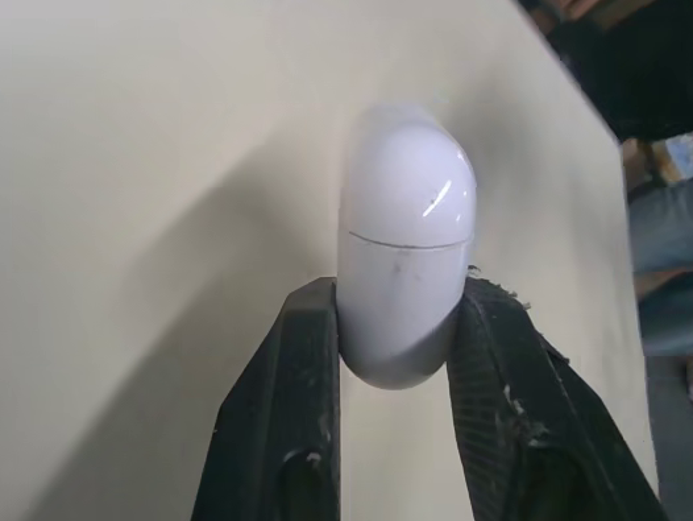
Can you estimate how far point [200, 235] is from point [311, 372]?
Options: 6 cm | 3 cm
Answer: 6 cm
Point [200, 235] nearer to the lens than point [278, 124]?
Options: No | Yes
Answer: Yes
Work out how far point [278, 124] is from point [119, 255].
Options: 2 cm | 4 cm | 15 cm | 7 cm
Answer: 7 cm
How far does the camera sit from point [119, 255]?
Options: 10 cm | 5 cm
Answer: 10 cm
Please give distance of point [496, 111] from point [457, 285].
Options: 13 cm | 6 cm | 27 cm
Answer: 27 cm
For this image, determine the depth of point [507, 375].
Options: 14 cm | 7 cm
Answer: 7 cm
